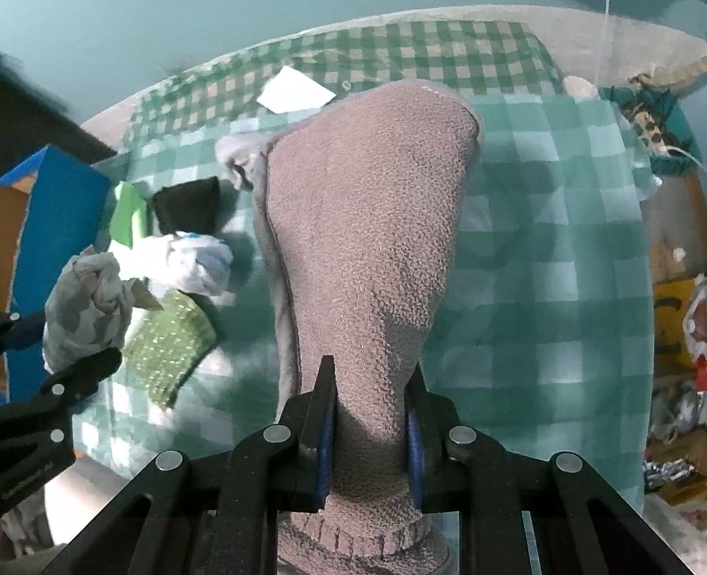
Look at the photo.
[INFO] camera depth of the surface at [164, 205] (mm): 275
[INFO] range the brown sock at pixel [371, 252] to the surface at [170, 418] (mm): 287
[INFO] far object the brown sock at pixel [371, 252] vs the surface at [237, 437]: surface at [237, 437]
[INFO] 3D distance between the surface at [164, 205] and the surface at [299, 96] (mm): 563
